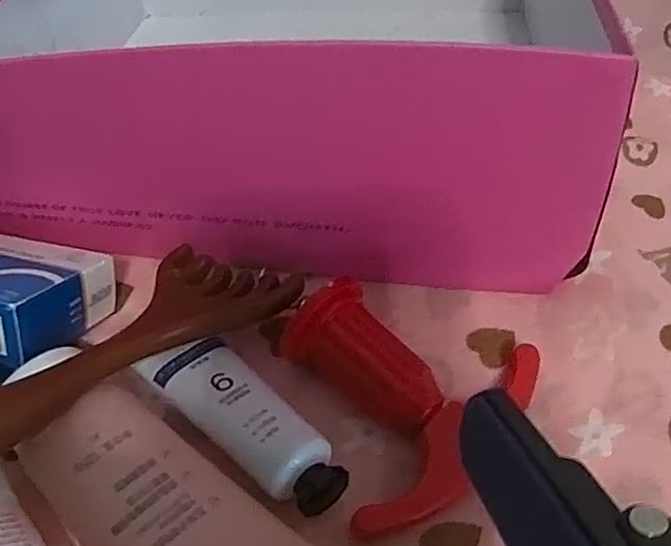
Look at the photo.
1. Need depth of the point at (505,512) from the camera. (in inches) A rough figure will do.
Close to 4in.
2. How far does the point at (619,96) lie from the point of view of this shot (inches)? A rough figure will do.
6in, roughly.
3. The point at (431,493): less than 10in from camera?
Yep.
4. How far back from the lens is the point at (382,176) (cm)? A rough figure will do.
20cm or so.
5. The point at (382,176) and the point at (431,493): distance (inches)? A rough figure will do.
roughly 4in
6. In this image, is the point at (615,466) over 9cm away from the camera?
Yep.
